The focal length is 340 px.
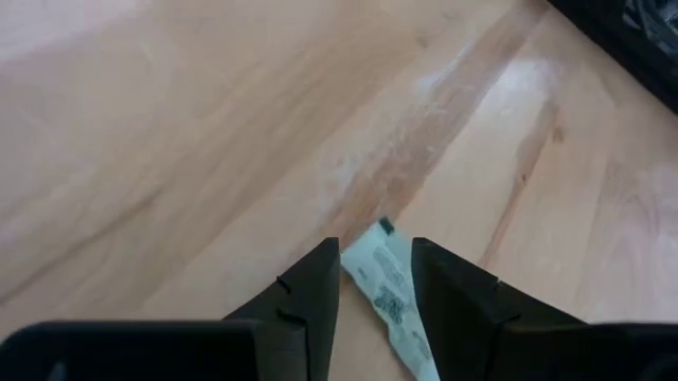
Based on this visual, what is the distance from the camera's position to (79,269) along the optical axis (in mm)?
99

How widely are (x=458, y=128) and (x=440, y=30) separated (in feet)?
0.26

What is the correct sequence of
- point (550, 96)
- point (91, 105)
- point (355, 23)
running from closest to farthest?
point (91, 105)
point (355, 23)
point (550, 96)

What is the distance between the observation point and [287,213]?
0.426 ft

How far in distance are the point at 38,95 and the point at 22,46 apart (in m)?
0.02

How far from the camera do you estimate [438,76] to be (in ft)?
0.65

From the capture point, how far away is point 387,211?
0.15 metres

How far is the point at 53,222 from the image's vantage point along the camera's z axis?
0.10 metres

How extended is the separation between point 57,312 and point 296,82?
0.397 feet

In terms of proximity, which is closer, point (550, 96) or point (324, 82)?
point (324, 82)

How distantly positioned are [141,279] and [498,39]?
260mm

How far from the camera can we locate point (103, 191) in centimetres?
11.1

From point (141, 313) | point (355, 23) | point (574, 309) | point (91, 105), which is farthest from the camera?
point (355, 23)

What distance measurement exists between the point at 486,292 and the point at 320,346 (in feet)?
0.12

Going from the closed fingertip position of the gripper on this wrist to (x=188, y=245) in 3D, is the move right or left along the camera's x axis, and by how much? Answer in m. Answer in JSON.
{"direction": "left", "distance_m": 0.061}

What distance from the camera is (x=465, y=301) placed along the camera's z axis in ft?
0.23

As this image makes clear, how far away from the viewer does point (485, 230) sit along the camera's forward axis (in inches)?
6.38

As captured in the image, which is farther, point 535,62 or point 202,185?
point 535,62

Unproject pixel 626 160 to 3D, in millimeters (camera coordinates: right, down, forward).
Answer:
(197, -22, 235)

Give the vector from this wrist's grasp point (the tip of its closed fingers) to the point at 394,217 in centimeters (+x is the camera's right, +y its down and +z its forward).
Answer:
(1.2, -0.8, 3.7)

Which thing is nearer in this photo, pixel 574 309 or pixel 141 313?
pixel 141 313

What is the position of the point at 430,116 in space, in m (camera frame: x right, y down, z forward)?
(0.047, -0.040, 0.182)

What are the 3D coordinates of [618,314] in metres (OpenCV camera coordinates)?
(0.138, 0.061, 0.169)

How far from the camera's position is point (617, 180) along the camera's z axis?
0.22m

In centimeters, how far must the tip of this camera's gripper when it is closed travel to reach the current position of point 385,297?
2.6

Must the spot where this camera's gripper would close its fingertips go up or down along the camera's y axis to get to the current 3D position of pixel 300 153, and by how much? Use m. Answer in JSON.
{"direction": "up", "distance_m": 0.035}

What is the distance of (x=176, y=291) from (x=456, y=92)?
0.17m
